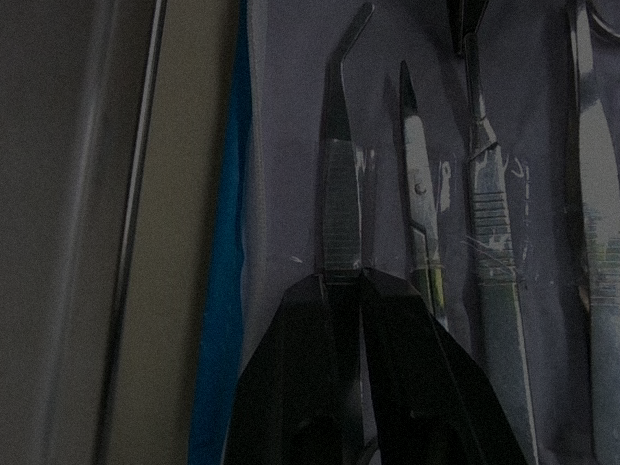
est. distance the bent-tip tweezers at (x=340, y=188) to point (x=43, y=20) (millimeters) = 113
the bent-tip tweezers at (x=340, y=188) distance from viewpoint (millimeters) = 108
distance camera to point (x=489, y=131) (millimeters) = 115
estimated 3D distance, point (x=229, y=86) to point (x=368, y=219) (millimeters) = 55
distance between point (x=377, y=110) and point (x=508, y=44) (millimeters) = 43
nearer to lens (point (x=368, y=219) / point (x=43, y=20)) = point (x=368, y=219)
